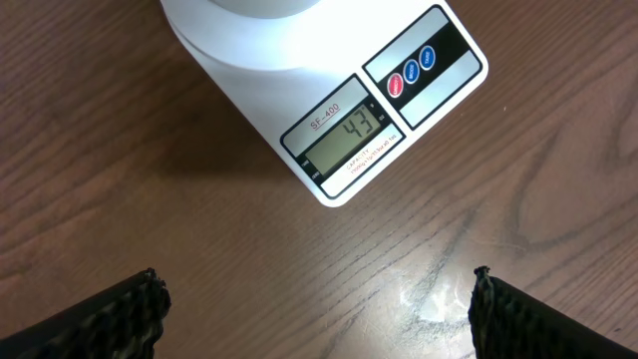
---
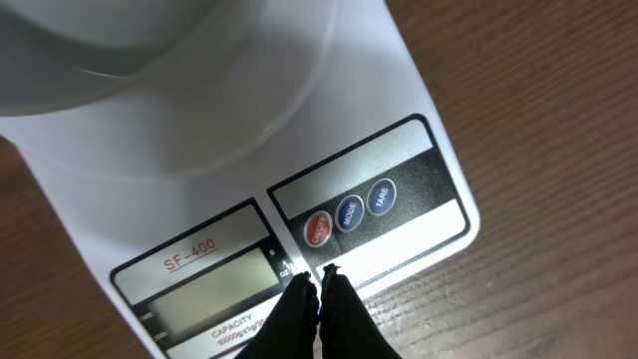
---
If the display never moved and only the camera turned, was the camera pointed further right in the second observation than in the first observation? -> yes
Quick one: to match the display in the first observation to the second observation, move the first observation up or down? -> down
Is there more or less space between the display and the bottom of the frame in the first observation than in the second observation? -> more
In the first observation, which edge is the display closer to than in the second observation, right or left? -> right
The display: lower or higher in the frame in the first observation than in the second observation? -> higher
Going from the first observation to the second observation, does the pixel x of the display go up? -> no
